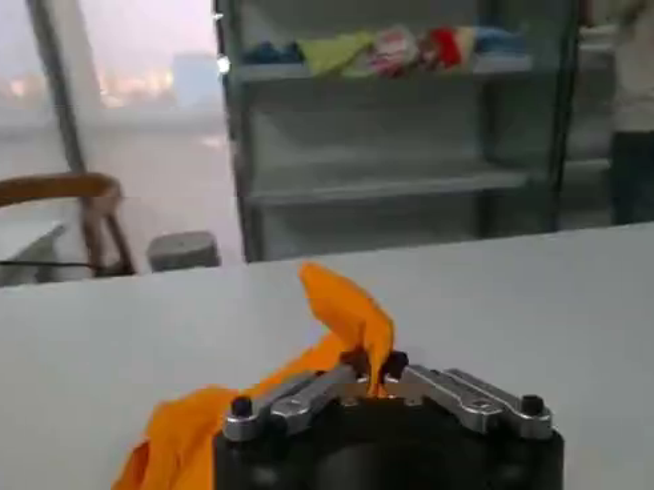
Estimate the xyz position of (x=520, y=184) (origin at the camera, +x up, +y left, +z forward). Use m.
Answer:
(0.201, -0.642, 1.432)

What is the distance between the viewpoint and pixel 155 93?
1.752 meters

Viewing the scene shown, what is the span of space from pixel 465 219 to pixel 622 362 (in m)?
1.442

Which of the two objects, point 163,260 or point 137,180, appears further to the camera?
point 137,180

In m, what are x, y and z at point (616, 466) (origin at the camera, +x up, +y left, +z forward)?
(-0.153, -0.200, 0.290)

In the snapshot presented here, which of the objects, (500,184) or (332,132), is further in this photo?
(332,132)

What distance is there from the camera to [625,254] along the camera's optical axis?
62.4 cm

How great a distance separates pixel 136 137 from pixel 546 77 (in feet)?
5.003

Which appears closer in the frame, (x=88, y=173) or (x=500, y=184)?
(x=500, y=184)

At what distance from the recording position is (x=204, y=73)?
172.3 cm

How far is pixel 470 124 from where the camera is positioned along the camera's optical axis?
169.4 centimetres

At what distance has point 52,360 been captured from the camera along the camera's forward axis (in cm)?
46.2

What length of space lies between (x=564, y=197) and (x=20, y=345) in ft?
4.810

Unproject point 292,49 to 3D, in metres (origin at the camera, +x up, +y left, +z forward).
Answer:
(0.565, 0.100, 1.283)

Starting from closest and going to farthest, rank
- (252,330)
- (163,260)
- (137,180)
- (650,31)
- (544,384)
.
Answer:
1. (544,384)
2. (252,330)
3. (650,31)
4. (163,260)
5. (137,180)

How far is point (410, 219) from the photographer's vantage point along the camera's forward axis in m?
1.769

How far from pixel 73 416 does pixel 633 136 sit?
1.475 meters

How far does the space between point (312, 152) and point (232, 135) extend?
53.3cm

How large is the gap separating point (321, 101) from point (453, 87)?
0.503 m

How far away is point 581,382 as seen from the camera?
1.219 feet

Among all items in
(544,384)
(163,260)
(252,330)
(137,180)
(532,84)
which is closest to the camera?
(544,384)

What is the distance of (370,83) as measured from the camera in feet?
5.281

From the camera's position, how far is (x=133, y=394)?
402 millimetres
